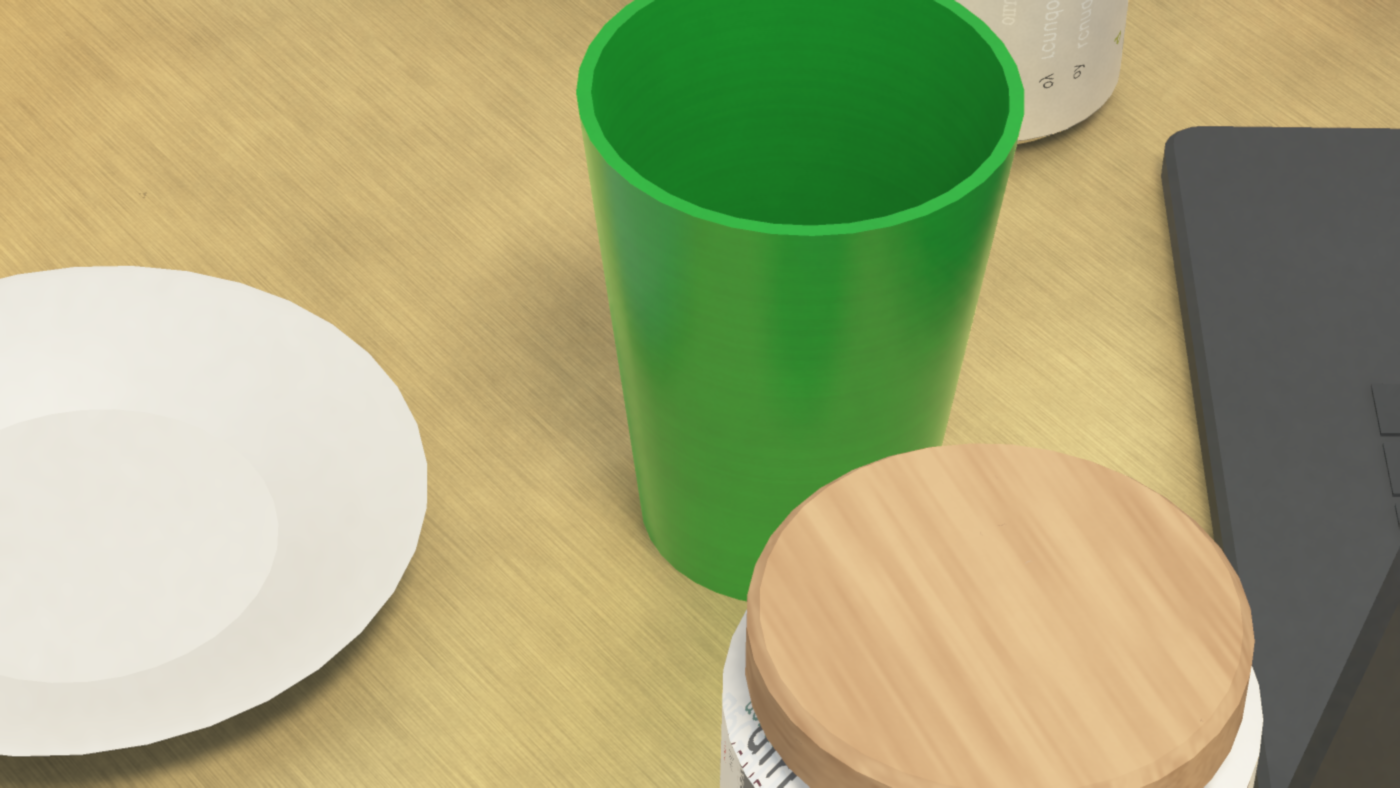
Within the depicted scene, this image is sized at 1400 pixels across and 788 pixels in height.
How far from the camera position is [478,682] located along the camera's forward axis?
0.752 meters

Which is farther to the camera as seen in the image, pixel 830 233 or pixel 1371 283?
pixel 1371 283

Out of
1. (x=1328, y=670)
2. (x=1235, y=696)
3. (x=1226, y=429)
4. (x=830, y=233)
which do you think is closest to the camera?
(x=1235, y=696)

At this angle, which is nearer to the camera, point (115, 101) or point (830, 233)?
point (830, 233)

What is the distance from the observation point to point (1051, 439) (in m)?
0.809

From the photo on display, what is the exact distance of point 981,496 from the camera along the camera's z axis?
59.2 centimetres

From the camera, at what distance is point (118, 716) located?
28.55 inches

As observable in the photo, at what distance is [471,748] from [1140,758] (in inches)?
8.68

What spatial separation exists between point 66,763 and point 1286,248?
305mm

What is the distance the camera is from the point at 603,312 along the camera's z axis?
0.838 metres

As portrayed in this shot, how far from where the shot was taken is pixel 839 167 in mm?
772

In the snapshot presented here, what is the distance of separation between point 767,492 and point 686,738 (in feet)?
0.174

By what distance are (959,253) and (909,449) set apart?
0.056m

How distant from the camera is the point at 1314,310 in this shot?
2.706 ft

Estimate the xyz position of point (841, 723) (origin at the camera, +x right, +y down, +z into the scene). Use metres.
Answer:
(0.022, 0.051, 0.555)

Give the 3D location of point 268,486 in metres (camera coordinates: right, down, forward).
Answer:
(-0.094, 0.020, 0.788)

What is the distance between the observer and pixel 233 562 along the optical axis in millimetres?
771

